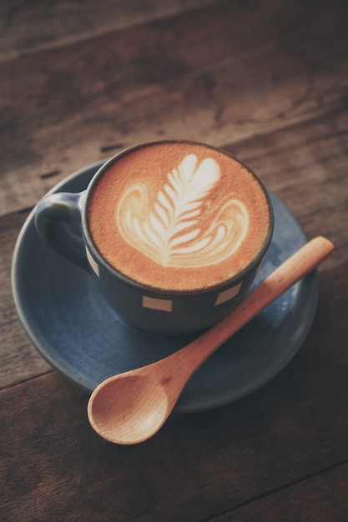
<question>Width of the coffee cup at (165, 233) greater than 6 cm? True or false?</question>
<answer>true</answer>
<question>For the saucer at (124, 347), is its width over 8 cm? True or false?</question>
<answer>true</answer>
<question>How far does the spoon handle at (254, 303) sit from the cup handle at (63, 225) in cm? Number only.</question>
<answer>9.9</answer>
